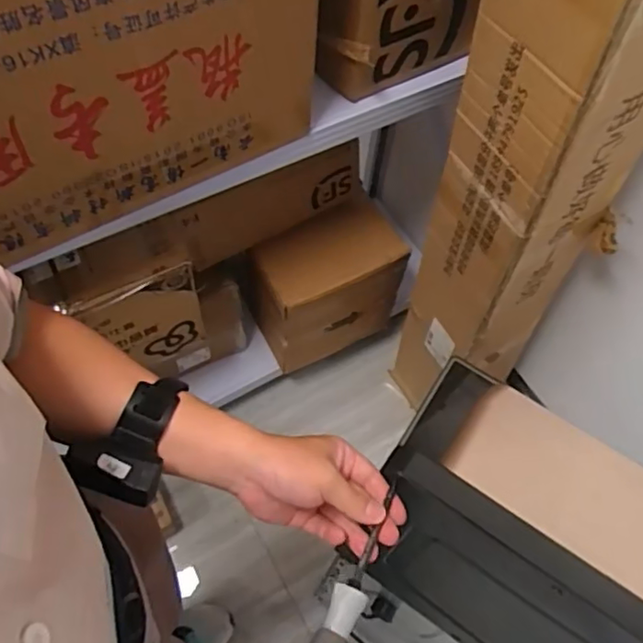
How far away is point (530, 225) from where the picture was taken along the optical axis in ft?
2.65

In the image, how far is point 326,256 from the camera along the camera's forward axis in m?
1.28

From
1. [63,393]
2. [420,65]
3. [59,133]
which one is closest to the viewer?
[63,393]

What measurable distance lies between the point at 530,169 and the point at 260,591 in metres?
1.14

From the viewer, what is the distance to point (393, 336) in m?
1.76

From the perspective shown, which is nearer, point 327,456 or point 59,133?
point 327,456

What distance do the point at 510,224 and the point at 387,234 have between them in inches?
19.62

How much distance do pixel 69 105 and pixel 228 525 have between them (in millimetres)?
1189

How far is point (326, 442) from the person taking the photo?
514 millimetres

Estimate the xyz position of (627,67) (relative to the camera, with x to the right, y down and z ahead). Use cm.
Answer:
(32.4, -26.8, 60.1)

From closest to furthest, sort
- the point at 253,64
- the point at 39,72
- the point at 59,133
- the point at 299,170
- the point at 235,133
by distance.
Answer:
1. the point at 39,72
2. the point at 59,133
3. the point at 253,64
4. the point at 235,133
5. the point at 299,170

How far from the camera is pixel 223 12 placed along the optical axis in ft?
1.97

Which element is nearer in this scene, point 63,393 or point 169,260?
point 63,393

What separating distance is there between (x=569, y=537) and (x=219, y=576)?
114.0cm

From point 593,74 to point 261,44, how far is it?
0.37m

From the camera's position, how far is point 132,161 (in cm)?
69.0

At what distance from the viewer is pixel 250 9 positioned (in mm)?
617

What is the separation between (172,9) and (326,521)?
0.50m

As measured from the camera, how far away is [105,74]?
1.886ft

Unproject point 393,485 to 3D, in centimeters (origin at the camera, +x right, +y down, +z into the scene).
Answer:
(6.2, 14.0, 51.5)

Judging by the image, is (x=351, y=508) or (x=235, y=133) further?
(x=235, y=133)

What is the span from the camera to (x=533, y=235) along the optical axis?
2.711ft

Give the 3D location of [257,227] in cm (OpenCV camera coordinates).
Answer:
(-13.8, -20.3, 125.4)
